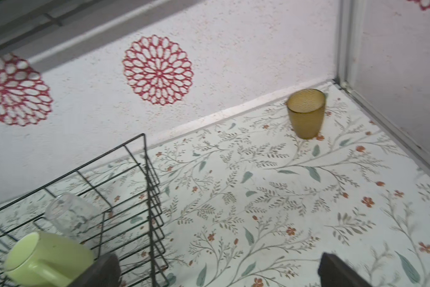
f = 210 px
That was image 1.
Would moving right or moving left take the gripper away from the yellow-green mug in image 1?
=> right
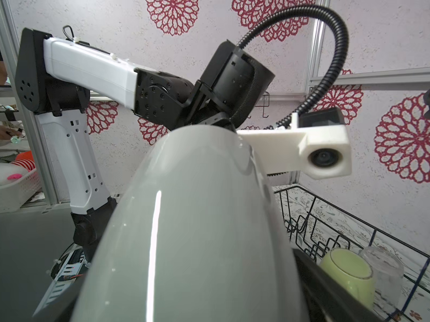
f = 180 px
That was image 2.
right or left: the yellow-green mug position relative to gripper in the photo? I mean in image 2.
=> right
